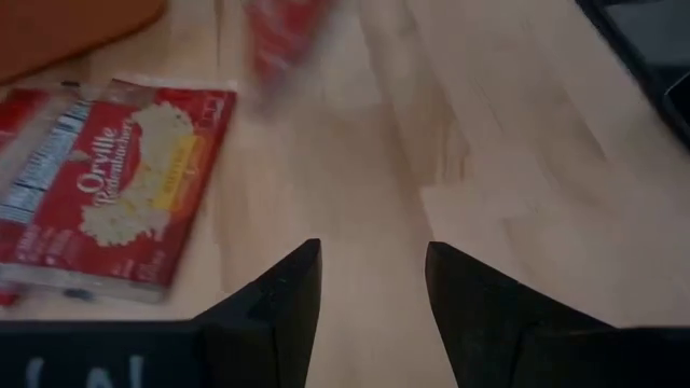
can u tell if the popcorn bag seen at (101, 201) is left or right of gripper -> Left.
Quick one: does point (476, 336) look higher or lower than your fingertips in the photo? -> Lower.
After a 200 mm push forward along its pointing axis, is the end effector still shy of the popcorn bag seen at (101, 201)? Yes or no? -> No.
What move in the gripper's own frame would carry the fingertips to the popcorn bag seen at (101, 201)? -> Left 180 mm, down 28 mm, forward 127 mm.
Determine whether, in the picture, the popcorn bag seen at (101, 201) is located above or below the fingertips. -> Above.
